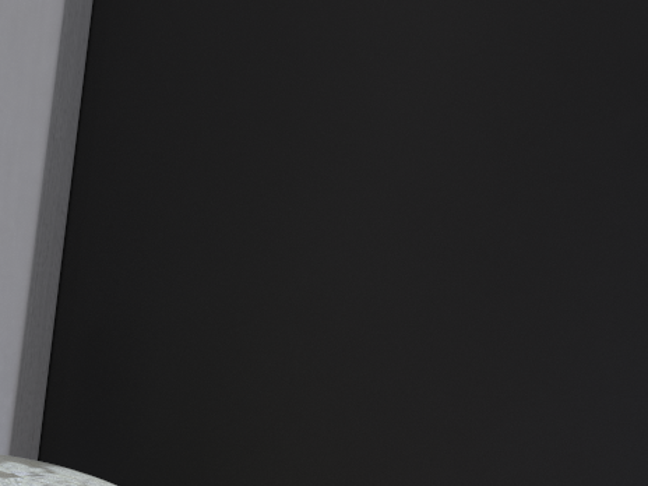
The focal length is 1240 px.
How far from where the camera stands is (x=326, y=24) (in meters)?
1.66

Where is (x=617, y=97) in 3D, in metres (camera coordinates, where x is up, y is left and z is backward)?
(0.20, -0.39, -1.64)

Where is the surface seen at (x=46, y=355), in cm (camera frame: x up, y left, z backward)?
(-14, 36, -163)

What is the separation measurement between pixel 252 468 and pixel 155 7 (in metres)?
0.63

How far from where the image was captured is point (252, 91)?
1.66 metres

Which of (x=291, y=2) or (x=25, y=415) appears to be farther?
(x=291, y=2)

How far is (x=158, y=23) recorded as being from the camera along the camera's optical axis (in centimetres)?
168

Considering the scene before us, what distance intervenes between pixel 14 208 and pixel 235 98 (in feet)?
1.08

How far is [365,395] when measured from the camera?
5.34 feet

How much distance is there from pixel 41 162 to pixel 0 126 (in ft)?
0.22

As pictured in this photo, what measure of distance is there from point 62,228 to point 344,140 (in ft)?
1.27

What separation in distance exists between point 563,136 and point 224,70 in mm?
465

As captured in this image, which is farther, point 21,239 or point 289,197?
point 289,197

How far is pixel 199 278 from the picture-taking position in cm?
165

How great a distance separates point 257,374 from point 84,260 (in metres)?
0.28

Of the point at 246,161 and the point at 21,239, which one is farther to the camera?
the point at 246,161

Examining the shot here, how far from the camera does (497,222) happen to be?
5.36ft

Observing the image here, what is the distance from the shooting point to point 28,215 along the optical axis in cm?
153

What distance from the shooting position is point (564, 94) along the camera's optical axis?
164 cm

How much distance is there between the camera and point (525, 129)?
164cm

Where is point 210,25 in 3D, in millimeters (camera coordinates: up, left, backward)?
(295, 154, -1673)
